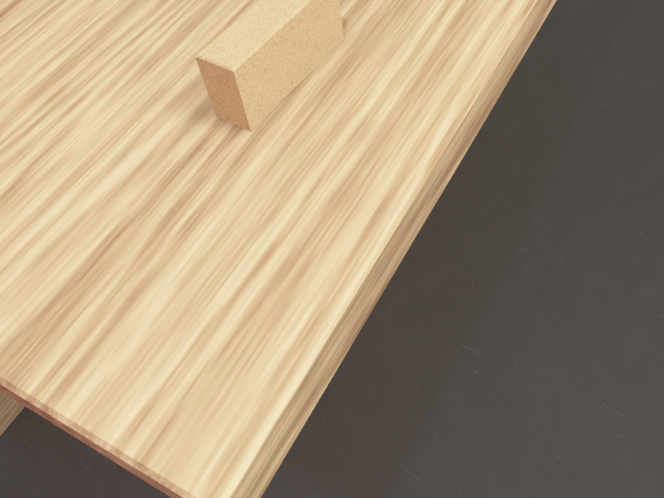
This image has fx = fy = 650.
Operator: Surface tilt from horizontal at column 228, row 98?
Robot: about 90°
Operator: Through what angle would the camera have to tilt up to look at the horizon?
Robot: about 53°
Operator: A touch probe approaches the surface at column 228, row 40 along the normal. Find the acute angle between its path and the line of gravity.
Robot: about 0°
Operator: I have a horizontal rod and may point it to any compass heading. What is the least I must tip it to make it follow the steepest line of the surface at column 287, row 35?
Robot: about 90°
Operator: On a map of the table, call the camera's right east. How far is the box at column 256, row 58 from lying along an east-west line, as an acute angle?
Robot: about 55°
